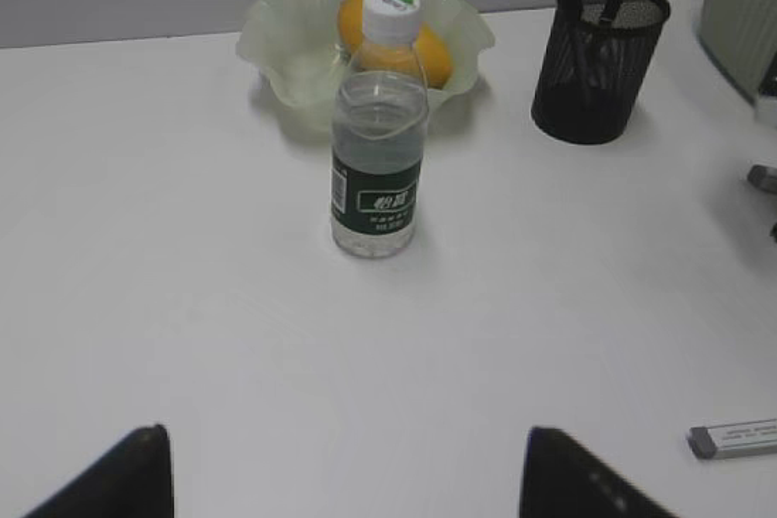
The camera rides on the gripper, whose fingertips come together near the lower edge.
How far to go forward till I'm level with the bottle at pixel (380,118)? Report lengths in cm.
Approx. 31.3 cm

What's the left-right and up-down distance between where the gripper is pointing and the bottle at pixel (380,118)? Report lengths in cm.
2.5 cm right, then 2.5 cm up

